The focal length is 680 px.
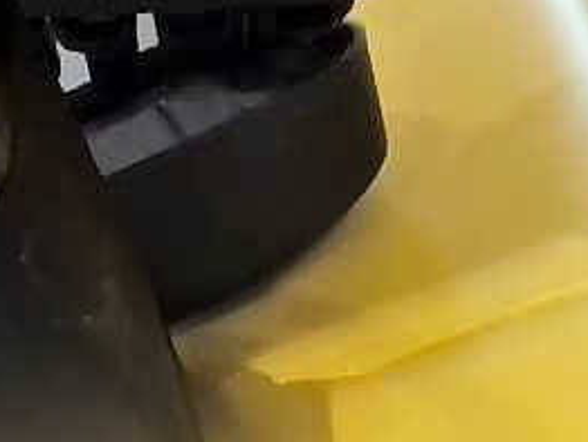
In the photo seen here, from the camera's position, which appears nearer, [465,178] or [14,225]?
[14,225]

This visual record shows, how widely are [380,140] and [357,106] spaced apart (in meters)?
0.013

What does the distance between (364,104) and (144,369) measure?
83mm

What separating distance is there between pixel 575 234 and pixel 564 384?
0.105ft

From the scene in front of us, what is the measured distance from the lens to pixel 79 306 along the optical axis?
0.057m

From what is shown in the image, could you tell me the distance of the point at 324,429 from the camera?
0.343ft

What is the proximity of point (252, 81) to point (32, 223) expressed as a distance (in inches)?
3.11

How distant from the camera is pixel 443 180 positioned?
149 millimetres

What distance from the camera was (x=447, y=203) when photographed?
0.464ft

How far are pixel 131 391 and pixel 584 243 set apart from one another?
82mm

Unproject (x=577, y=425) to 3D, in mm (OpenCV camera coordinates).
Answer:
(34, 25, 92)

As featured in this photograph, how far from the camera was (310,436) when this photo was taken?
104 mm

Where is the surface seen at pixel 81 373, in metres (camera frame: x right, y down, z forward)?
(-0.019, 0.014, 0.059)

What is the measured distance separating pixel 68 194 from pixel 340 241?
0.092 meters

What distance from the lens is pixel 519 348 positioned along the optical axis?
10.5cm

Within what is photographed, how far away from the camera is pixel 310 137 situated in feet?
0.425

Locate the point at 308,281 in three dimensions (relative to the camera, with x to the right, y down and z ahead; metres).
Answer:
(0.003, 0.012, 0.138)

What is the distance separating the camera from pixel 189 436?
2.99 inches

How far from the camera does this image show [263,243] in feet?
0.441
